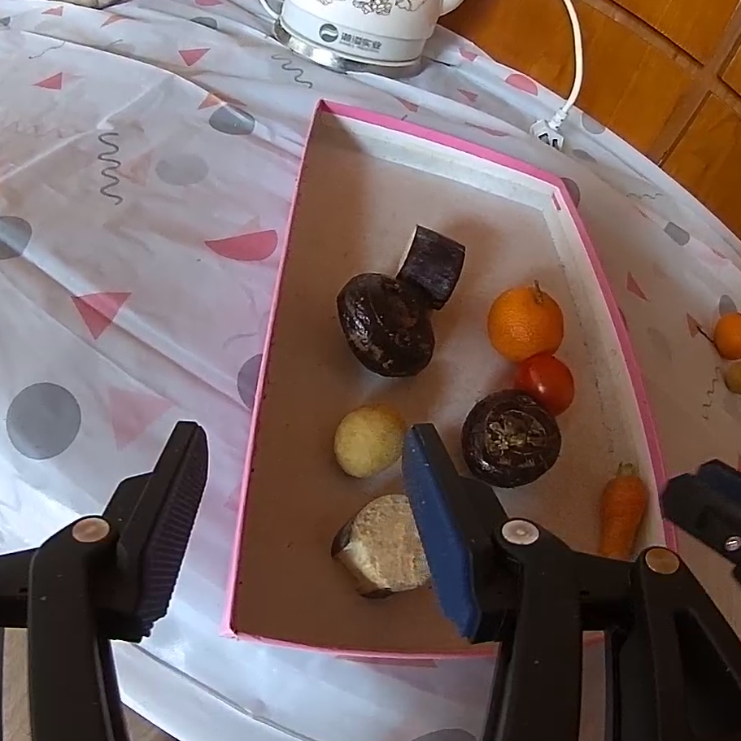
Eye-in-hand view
Operator: Would it be a mistake to describe the small orange at [525, 320] as being to the left of the small yellow-brown fruit at [368, 438] in this photo?
Options: no | yes
Robot: yes
Operator: If things can only be pushed rightward in the camera's view, which of the small orange at [525, 320] or the small yellow-brown fruit at [368, 438] should be pushed to widen the gap between them?
Options: the small orange | the small yellow-brown fruit
Robot: the small orange
